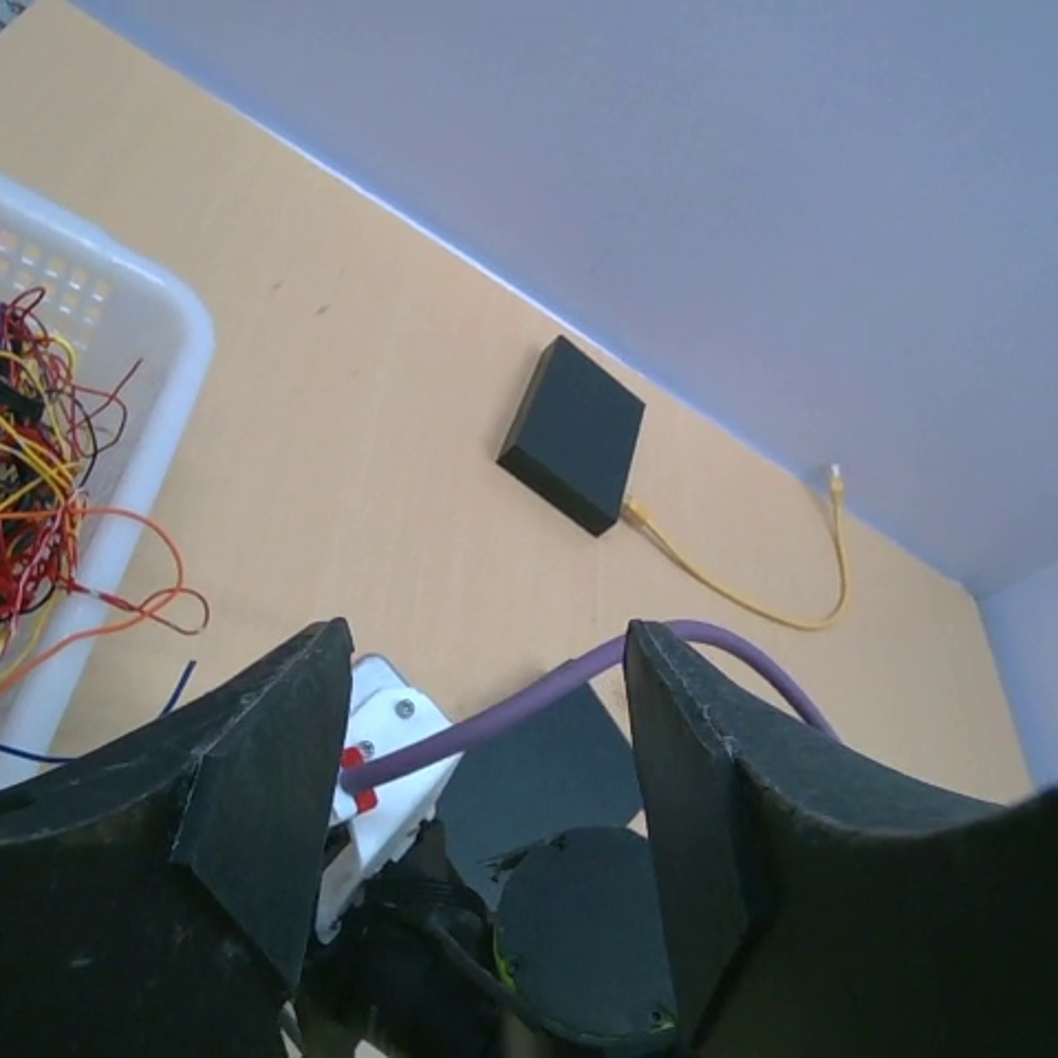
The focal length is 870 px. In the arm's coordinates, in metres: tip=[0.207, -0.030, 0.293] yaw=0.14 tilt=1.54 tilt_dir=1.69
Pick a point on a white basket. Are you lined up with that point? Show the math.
White basket: at (122, 307)
Where the gripper would land if it went straight down: (91, 943)
Gap right in the image ≈ -0.076 m (measured in the arm's xy plane; from this camera angle, the point appears right of the landing spot)
Gap up in the image ≈ 0.242 m
Image right, in the arm's axes = (cos(yaw), sin(yaw)) = (cos(0.14), sin(0.14)) = (0.990, 0.140)
Image up, in the arm's axes = (-sin(yaw), cos(yaw)) = (-0.140, 0.990)
Move = gap right * image right + gap up * image up = -0.076 * (0.990, 0.140) + 0.242 * (-0.140, 0.990) = (-0.109, 0.229) m
Goal = tip + move = (0.207, -0.030) + (-0.109, 0.229) = (0.098, 0.199) m
Distance to move = sqrt((-0.109)^2 + 0.229^2) = 0.254 m
Lined up (within 0.02 m)? 0.254 >= 0.02, so no
